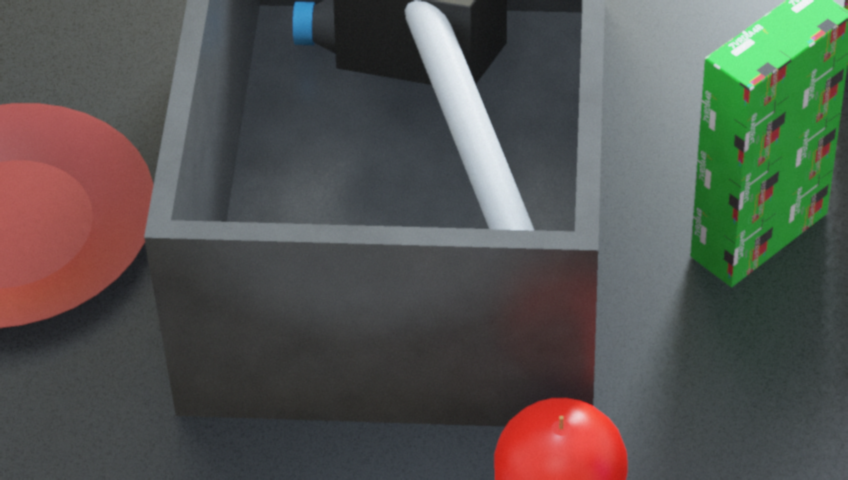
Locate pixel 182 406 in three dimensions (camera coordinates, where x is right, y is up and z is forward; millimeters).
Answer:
(-150, -103, 1561)

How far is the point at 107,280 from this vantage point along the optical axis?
1623mm

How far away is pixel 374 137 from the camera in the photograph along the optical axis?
1.72 metres

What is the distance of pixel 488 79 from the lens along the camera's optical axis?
68.85 inches

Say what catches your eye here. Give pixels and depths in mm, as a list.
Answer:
- box (768, 135): 1535 mm

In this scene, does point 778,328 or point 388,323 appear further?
point 778,328

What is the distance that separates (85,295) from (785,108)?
46.1 centimetres

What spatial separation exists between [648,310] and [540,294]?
0.17 metres

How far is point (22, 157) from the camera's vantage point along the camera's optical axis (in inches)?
67.39

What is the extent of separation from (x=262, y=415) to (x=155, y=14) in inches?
14.81

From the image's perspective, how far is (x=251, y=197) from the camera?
168.3 cm

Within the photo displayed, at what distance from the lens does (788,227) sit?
1.63 m

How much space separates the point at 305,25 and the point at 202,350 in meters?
0.32

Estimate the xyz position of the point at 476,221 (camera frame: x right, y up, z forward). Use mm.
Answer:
(35, 12, 1663)

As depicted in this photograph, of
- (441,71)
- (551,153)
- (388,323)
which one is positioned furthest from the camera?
(551,153)

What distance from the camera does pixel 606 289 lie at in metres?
1.62

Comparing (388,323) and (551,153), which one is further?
(551,153)

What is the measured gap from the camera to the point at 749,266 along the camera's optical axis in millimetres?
1623
